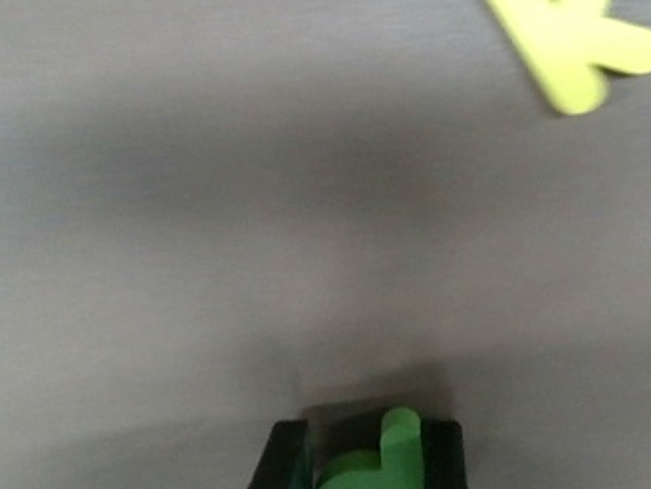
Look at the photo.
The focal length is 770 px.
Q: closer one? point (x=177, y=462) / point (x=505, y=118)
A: point (x=505, y=118)
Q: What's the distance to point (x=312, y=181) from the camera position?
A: about 15 cm
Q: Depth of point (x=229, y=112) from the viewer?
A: about 15 cm
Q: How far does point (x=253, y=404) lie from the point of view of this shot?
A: about 16 cm
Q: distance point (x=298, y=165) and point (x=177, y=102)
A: about 3 cm
